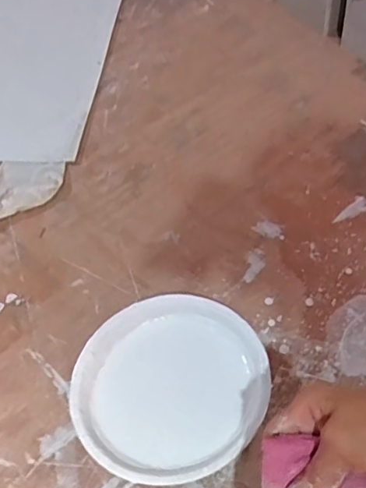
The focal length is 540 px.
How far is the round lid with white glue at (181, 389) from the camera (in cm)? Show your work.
Opposite edges: (68, 392), (271, 392)
True span ≈ 18.8 cm
Span in pixels = 271 - 68 = 203 px
Distance from the camera = focal length × true span / span in pixels = 540 × 18.8 / 203 = 50.0 cm
